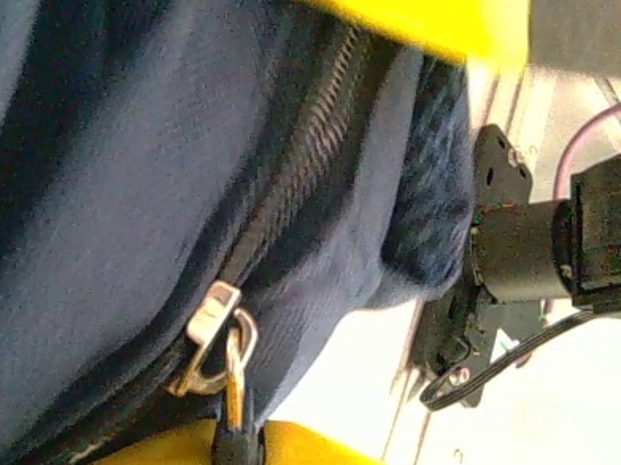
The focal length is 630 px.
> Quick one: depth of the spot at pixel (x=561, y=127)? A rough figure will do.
about 58 centimetres
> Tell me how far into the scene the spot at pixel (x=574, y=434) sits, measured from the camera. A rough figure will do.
about 53 centimetres
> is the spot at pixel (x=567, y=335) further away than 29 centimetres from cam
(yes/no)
yes
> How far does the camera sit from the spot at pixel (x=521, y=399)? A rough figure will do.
about 47 centimetres
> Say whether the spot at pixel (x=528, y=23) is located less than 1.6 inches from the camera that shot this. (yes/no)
no
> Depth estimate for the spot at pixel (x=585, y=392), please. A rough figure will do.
about 55 centimetres
